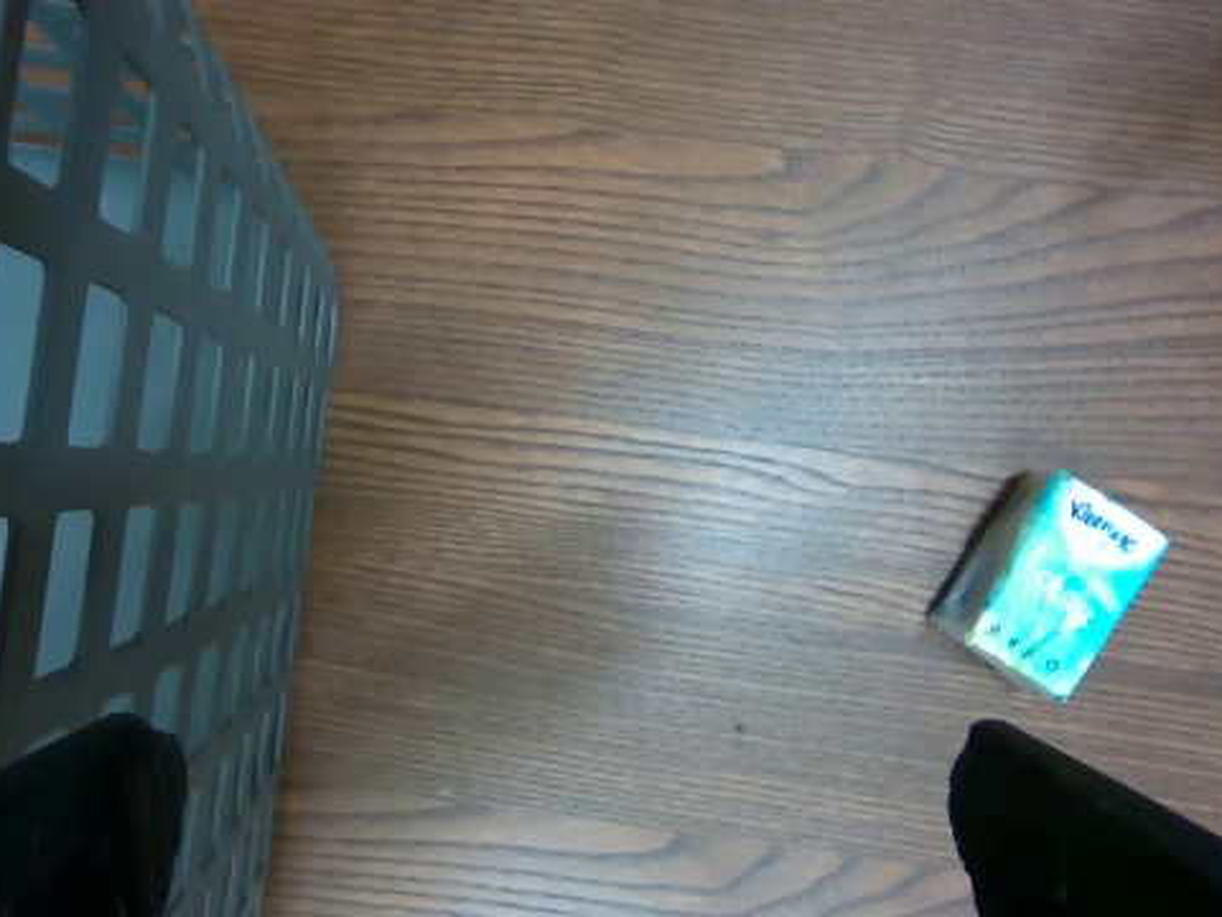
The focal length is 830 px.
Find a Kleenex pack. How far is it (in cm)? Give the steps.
Pixel: (1052, 576)
Edges: (994, 663), (1105, 498)
Size in pixels = √((1105 − 994)² + (663 − 498)²) = 199 px
Real size ≈ 7.5 cm
Distance from the camera = focal length × real size ÷ size in pixels = 830 × 7.5 ÷ 199 = 31.3 cm
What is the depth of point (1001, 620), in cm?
30.7
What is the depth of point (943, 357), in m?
0.338
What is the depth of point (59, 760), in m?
0.078
